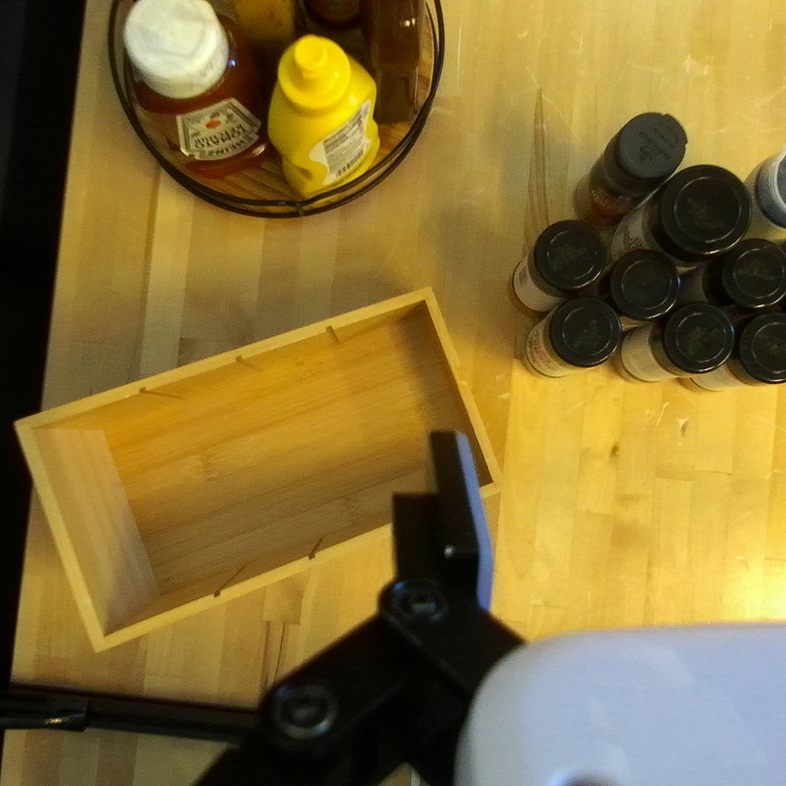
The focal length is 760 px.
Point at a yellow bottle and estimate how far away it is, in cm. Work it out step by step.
Position in the image: (324, 135)
Endpoints: (267, 118), (372, 112)
Apparent size = √((372 − 267)² + (118 − 112)²) = 105 px
Actual size ≈ 6.6 cm
Depth = focal length × actual size / apparent size = 760 × 6.6 / 105 = 47.8 cm
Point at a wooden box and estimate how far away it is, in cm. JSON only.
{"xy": [228, 465], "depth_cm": 57.2}
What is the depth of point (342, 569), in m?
0.575
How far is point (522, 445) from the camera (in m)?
0.574
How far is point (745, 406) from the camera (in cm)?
57.0
